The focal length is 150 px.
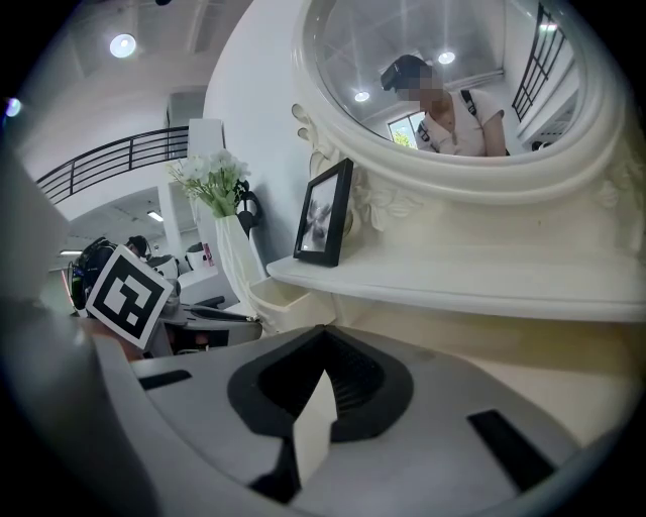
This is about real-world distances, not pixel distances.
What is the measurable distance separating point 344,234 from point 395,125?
19.8 centimetres

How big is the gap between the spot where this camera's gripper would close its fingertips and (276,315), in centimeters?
8.8

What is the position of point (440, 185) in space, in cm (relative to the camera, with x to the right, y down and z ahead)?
(13.0, -7.8, 14.0)

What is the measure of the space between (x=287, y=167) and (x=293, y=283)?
1.252ft

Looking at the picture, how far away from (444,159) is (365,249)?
163mm

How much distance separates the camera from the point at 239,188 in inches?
12.41

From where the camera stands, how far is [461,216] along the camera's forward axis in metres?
0.140

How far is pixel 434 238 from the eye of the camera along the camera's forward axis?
0.174 metres

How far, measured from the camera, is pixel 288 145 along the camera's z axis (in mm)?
387

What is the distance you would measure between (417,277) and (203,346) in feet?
0.742

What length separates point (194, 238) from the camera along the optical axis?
2.418 metres

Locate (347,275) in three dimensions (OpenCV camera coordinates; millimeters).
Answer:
(24, 23, 163)

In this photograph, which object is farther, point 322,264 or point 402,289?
point 322,264

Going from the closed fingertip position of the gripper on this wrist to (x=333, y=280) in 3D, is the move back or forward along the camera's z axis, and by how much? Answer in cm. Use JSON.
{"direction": "forward", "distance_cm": 5.2}

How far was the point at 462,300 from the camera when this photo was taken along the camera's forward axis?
7.8 centimetres

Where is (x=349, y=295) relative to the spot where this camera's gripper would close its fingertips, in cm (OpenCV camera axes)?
(2.9, -1.4, 3.3)

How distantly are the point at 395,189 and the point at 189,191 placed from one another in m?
0.374

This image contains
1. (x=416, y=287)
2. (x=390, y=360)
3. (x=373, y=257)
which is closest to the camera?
(x=390, y=360)

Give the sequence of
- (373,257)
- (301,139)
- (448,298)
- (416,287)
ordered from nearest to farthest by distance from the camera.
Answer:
1. (448,298)
2. (416,287)
3. (373,257)
4. (301,139)

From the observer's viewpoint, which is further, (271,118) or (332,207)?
(271,118)

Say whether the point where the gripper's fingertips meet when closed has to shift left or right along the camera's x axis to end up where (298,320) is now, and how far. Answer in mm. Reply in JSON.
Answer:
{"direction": "left", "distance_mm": 26}

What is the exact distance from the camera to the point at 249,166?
0.629 meters

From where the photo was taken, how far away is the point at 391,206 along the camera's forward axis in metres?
0.206

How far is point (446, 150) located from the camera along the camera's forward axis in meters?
0.143

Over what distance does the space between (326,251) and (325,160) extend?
0.601ft

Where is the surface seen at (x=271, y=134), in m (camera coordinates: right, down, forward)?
(-0.190, -0.413, 0.434)

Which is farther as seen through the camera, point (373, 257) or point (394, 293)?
point (373, 257)
